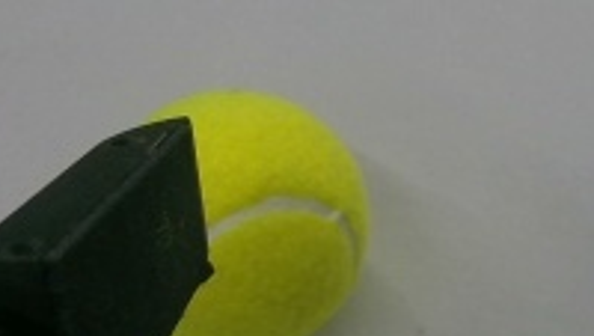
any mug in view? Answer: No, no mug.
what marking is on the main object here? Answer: It has a pale curved seam line running across it.
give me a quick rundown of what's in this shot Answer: A yellow tennis ball sits on a plain pale grey surface, partly hidden by a dark gripper finger at the lower left.
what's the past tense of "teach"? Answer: The past tense of "teach" is "taught".
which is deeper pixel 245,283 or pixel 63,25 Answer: pixel 63,25
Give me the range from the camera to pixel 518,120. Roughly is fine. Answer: 9 inches
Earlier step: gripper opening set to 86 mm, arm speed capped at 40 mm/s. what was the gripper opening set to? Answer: The gripper opening was set to 86 mm.
